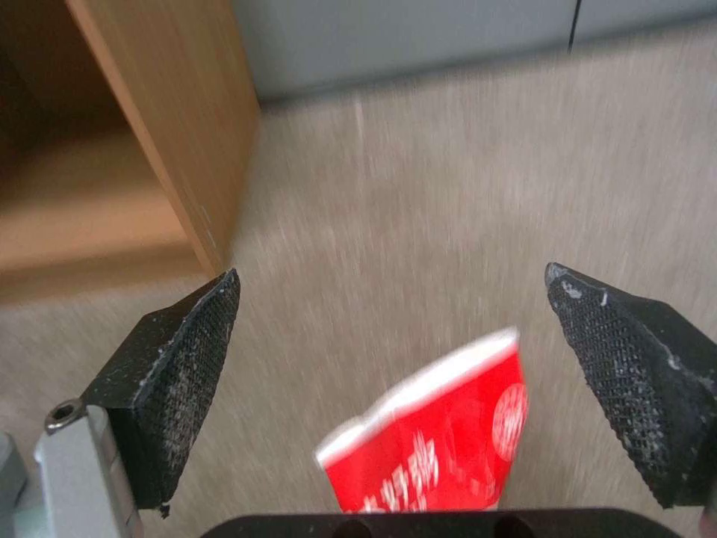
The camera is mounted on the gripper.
What is the true 3D distance from the point at (133, 34) to the point at (597, 412)? No need to be exact.
Answer: About 43 cm.
How far is the point at (597, 412) from me, looking through this camera? No need to be exact.
Answer: About 25 cm.
Can you tell me whether the point at (517, 477) or the point at (49, 394) is closer to the camera?
Answer: The point at (517, 477).
Say which is nearer to the lens: the point at (91, 356) or the point at (216, 415).
Answer: The point at (216, 415).
distance camera the point at (133, 34)
No need to be exact.
Answer: About 30 cm.
What is the true 3D distance from the point at (216, 415) to the point at (91, 356)? No need to be exact.
Answer: About 15 cm.
Camera-to-point at (149, 101) range? No need to be exact.
Answer: About 32 cm.
